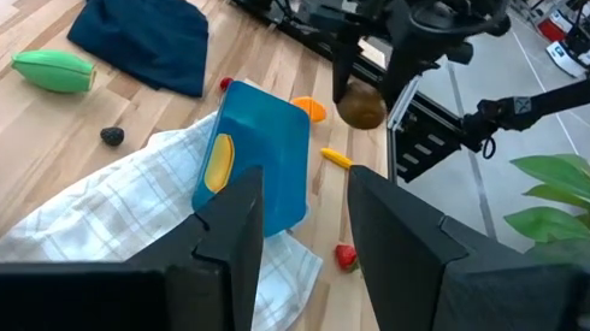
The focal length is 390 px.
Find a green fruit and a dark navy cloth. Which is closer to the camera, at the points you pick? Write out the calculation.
Green fruit: pixel (51, 68), depth ≈ 46.1 cm
Dark navy cloth: pixel (139, 28), depth ≈ 60.2 cm
Comparison: 46.1 < 60.2
Answer: green fruit
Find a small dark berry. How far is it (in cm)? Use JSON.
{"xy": [112, 134], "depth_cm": 47.5}
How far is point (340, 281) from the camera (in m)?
0.529
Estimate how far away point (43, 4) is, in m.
0.565
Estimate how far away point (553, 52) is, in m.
5.212
